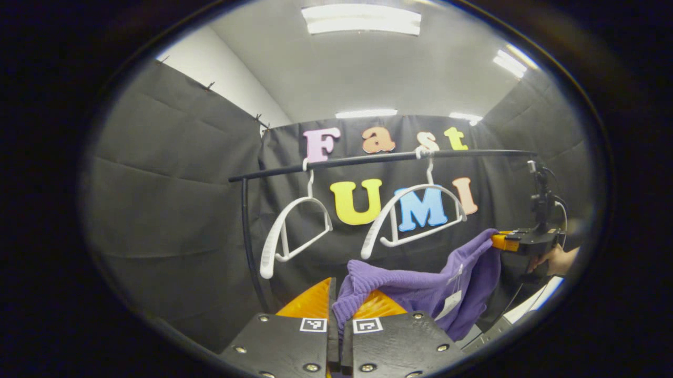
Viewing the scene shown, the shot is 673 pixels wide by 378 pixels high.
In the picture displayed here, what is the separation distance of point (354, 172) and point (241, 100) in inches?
57.32

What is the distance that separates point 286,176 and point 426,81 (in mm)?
2314

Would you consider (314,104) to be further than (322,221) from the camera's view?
Yes

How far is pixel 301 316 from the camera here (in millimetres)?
66

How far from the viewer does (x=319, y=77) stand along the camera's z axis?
177.5cm

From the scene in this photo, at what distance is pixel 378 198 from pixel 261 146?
1046 mm

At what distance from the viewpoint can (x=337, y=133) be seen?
121.0 centimetres

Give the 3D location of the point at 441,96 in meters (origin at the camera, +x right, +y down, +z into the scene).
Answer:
(1.643, -1.675, 1.841)

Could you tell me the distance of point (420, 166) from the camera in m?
1.049

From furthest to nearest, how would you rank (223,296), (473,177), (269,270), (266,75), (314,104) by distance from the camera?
(314,104), (266,75), (473,177), (223,296), (269,270)

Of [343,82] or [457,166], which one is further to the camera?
[343,82]

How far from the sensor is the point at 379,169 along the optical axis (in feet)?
3.573

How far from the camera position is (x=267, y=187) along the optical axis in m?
1.150

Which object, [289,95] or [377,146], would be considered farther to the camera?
[289,95]

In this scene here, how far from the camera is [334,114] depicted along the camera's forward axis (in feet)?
8.956

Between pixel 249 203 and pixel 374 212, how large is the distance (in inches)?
31.96

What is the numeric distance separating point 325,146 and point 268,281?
3.797ft

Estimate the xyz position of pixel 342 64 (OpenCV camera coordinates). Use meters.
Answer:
(0.070, -1.775, 1.514)

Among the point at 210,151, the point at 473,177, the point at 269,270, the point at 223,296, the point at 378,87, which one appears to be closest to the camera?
the point at 269,270

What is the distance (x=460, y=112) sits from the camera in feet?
6.858

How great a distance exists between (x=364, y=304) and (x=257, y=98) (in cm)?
228.7

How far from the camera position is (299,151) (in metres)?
1.216

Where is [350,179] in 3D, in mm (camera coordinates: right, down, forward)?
(89, -87, 1095)
